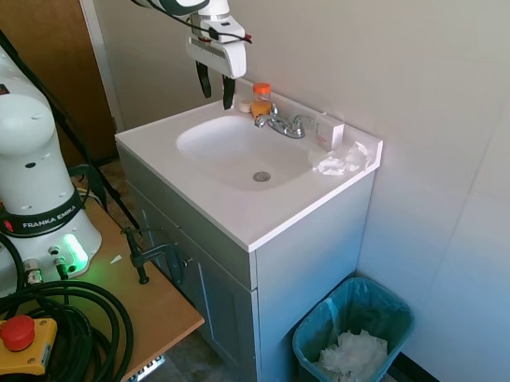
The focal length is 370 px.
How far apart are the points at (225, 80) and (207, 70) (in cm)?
9.9
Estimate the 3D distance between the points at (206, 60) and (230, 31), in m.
0.118
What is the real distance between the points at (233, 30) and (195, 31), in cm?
8.9
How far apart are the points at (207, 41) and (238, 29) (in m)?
0.081
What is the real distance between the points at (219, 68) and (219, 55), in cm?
3.3
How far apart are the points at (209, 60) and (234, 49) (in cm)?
9.6
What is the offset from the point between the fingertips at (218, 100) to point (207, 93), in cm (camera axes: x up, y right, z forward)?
2.1, -3.1, 1.7
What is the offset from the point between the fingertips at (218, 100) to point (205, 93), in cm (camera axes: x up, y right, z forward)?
1.9, -3.6, 1.1
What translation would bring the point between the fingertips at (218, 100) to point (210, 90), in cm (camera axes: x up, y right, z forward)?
3.1, -2.4, 1.8
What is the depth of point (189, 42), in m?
0.891
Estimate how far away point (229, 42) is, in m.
0.789
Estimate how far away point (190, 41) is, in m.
0.886
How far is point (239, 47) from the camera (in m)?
0.799
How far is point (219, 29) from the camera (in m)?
0.772
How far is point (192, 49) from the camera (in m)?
0.892
